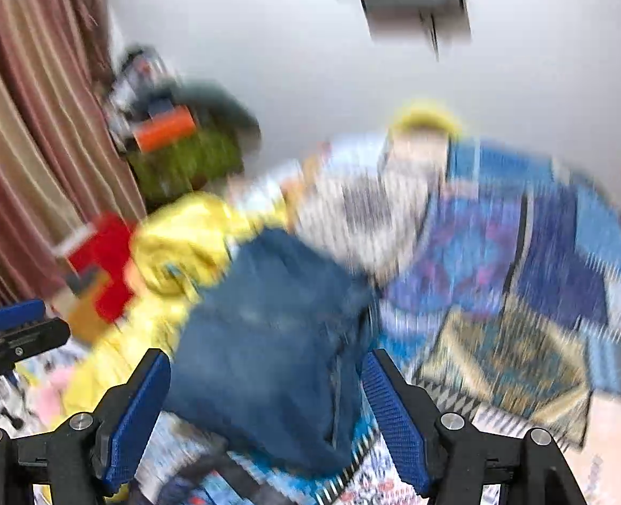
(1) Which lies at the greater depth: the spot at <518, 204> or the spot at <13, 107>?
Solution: the spot at <13, 107>
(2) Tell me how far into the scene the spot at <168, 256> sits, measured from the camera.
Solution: around 52.5 centimeters
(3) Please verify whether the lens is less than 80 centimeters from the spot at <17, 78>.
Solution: no
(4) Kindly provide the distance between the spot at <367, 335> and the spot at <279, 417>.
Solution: around 14.5 centimeters
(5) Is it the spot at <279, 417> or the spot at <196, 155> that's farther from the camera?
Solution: the spot at <196, 155>
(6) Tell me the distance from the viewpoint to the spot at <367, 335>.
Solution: around 38.1 centimeters
